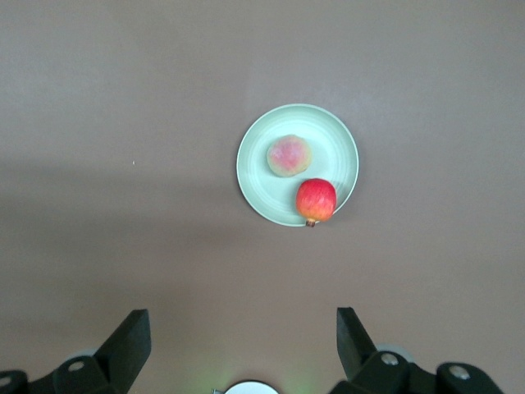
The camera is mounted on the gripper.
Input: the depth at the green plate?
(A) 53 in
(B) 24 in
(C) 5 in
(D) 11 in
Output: B
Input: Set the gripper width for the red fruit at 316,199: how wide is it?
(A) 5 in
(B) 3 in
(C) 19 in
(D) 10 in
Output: B
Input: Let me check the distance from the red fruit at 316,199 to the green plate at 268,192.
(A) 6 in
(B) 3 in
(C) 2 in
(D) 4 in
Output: D
